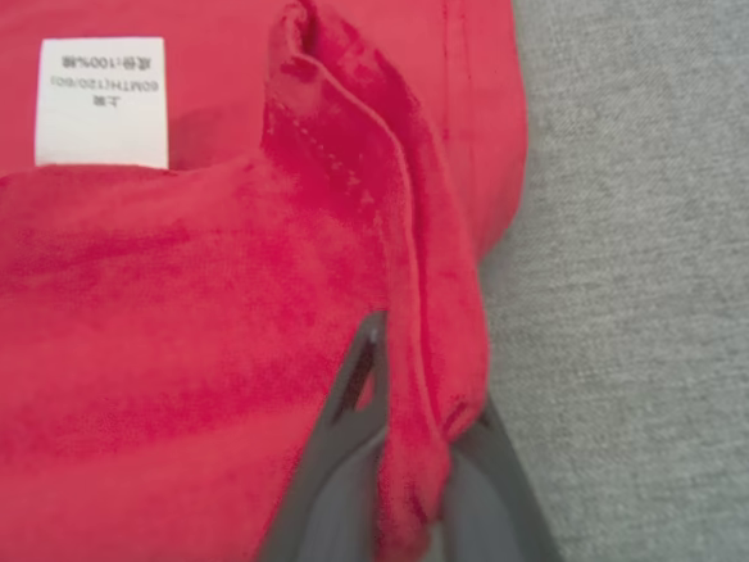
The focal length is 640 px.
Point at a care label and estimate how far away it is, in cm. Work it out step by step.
Pixel: (103, 78)
Edges: (37, 102), (166, 102)
Apparent size = 166 - 37 = 129 px
True size ≈ 2.7 cm
Distance from the camera = focal length * true size / apparent size = 640 * 2.7 / 129 = 13.4 cm
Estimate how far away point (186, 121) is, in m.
0.16
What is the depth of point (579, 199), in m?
0.13
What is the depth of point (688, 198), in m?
0.13
